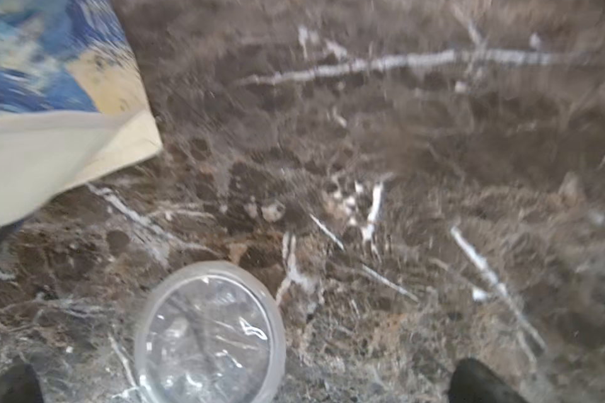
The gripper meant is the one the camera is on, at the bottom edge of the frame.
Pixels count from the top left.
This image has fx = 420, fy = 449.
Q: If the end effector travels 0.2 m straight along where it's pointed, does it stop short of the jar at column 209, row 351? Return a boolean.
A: False
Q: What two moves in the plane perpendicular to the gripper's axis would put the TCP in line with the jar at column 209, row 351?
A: Left 0.7 in, down 3.9 in
